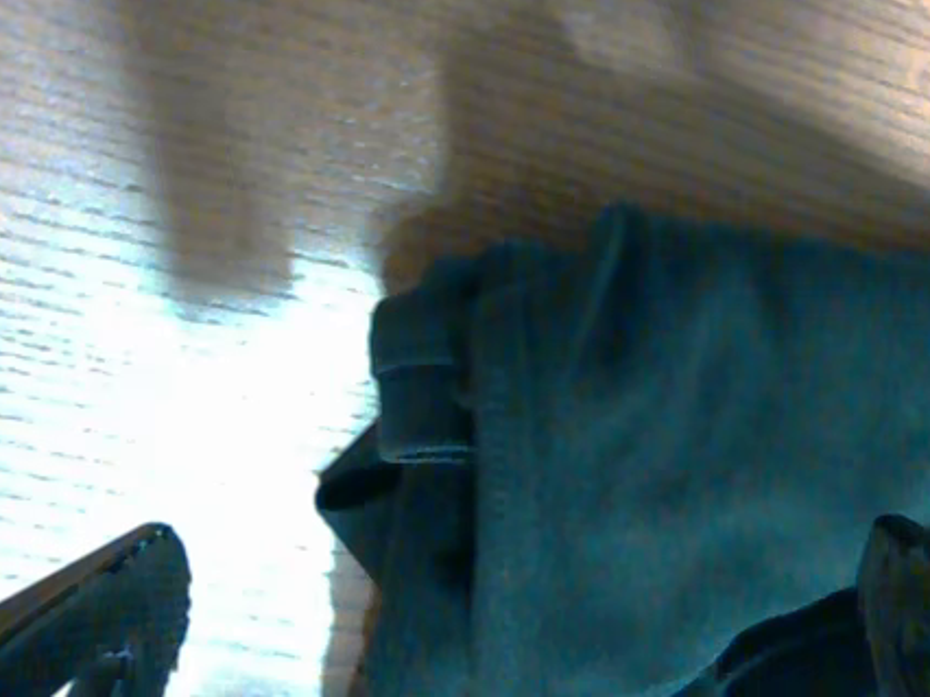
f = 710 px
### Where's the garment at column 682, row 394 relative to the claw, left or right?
right

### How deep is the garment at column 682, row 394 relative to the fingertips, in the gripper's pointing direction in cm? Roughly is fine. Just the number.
5

